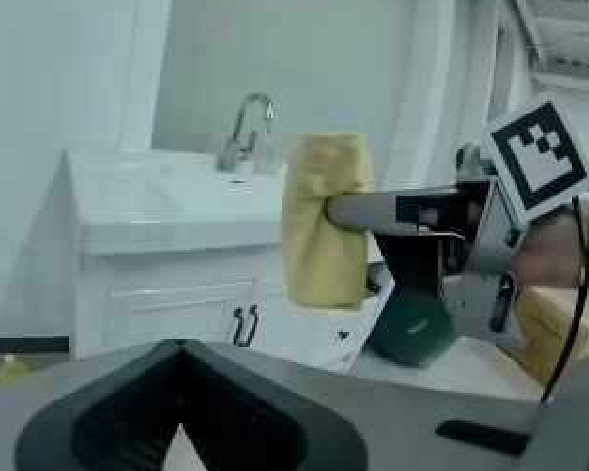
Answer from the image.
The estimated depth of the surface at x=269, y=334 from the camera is 724 millimeters.
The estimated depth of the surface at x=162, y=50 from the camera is 664 millimeters.
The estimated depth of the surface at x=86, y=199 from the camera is 354 millimeters.
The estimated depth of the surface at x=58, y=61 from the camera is 485 millimeters.
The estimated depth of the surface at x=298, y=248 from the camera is 265 millimeters.
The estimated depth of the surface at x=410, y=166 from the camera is 1843 millimeters.
